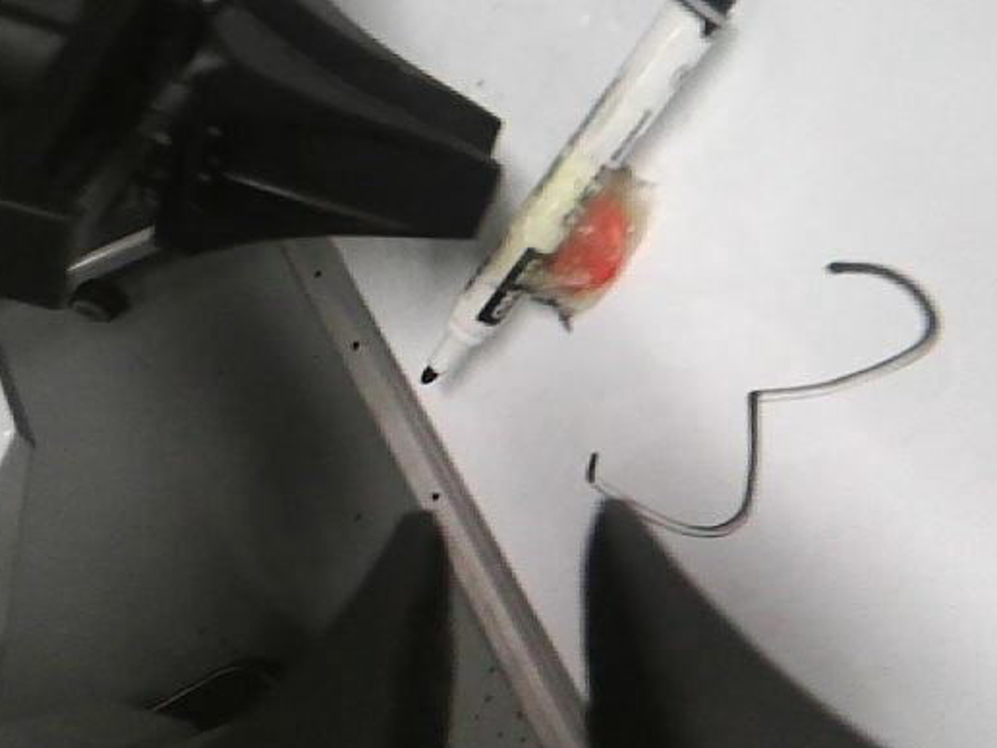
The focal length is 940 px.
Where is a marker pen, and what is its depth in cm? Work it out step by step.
Pixel: (694, 12)
Edges: (551, 167), (591, 195)
Apparent size = sqrt((591 - 551)^2 + (195 - 167)^2) = 49 px
Actual size: about 1.3 cm
Depth = focal length * actual size / apparent size = 940 * 1.3 / 49 = 24.9 cm
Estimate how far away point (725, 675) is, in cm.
8.0
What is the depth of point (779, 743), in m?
0.067
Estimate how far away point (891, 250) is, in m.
0.230
